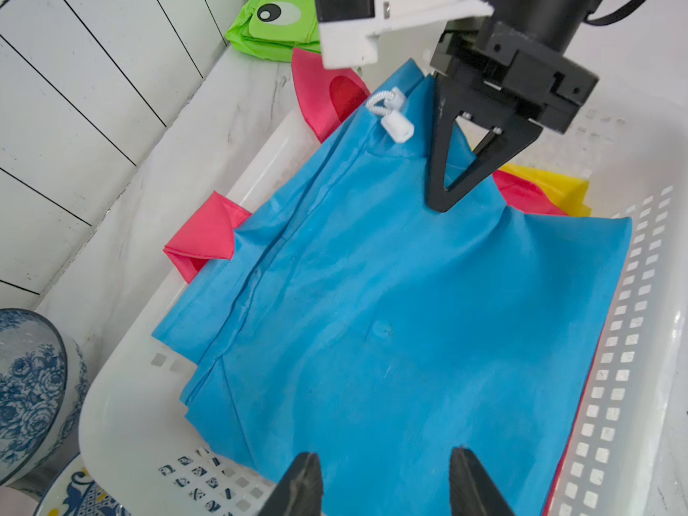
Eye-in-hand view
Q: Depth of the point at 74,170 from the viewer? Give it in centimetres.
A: 35.7 centimetres
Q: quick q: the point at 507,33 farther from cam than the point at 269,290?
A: nope
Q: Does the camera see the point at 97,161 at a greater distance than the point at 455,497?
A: yep
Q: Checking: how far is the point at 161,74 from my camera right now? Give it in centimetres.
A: 40.6 centimetres
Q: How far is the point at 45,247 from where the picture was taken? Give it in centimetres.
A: 35.1 centimetres
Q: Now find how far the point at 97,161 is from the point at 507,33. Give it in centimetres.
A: 39.0 centimetres
